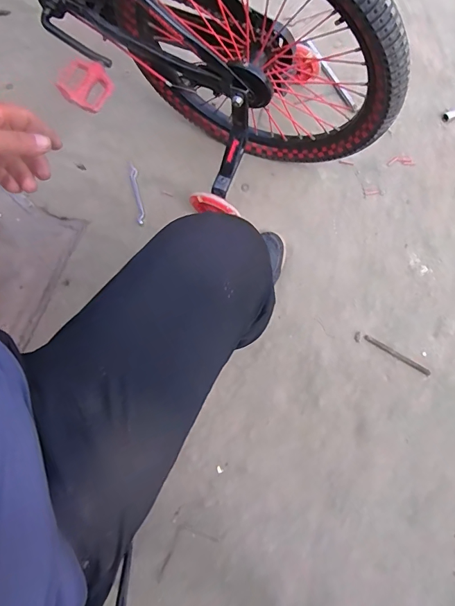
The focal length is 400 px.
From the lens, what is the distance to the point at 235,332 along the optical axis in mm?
391

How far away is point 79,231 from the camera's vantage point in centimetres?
89.3

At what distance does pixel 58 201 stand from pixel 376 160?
720mm

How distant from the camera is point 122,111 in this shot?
3.034 feet

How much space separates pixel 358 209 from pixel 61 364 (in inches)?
27.27

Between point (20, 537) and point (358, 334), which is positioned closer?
point (20, 537)

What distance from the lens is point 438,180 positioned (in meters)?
0.85

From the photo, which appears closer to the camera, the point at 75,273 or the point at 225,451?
the point at 225,451

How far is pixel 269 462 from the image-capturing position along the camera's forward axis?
786 mm

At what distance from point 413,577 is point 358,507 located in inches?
5.43

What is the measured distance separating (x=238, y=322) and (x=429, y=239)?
0.64 m

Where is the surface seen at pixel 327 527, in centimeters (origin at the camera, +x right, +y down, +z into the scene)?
(18.3, 39.6, 76.7)

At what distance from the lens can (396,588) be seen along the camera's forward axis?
75.0cm

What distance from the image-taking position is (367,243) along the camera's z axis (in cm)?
83.8

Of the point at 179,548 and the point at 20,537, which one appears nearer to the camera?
the point at 20,537

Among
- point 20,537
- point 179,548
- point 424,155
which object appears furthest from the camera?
point 424,155

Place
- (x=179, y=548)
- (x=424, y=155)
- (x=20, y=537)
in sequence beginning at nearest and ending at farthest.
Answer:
(x=20, y=537), (x=179, y=548), (x=424, y=155)

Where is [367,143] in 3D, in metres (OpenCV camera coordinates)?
(0.249, -0.287, 0.677)

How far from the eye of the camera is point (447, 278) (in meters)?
0.82

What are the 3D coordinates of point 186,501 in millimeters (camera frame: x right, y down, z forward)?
(-73, 352, 773)

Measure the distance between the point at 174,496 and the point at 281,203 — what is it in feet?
2.02

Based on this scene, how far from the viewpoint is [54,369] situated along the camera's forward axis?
394mm

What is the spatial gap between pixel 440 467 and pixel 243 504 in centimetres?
37.4
